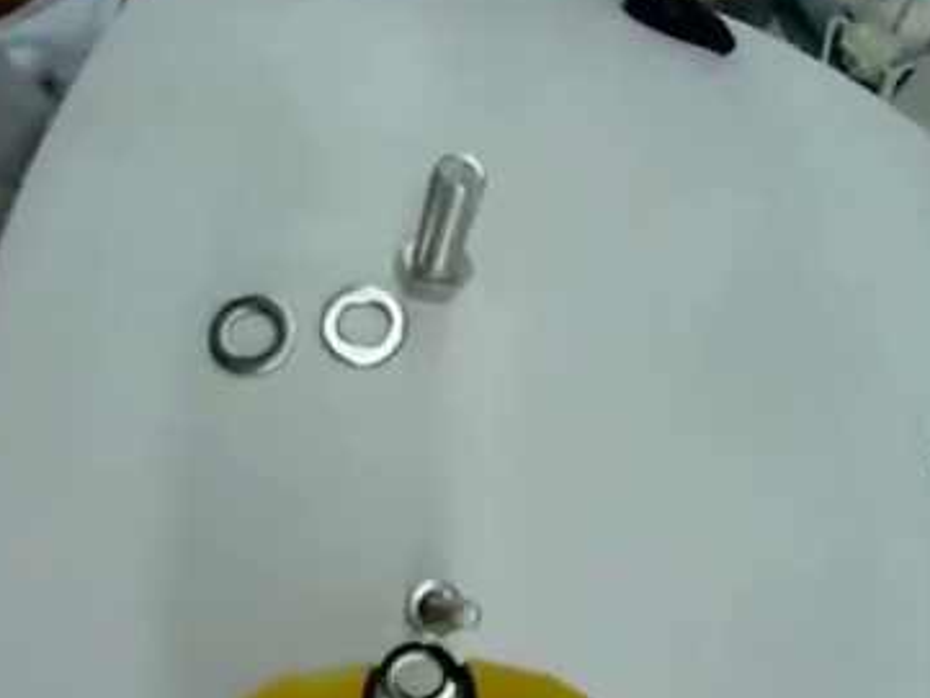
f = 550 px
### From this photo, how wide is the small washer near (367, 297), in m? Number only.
0.034

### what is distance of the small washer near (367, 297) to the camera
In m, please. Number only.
0.225

